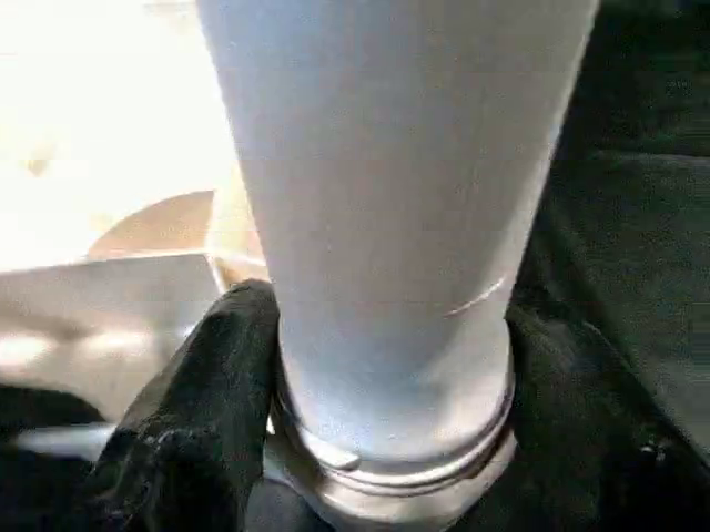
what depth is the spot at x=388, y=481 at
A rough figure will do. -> 9cm
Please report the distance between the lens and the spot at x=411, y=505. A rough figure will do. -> 9cm
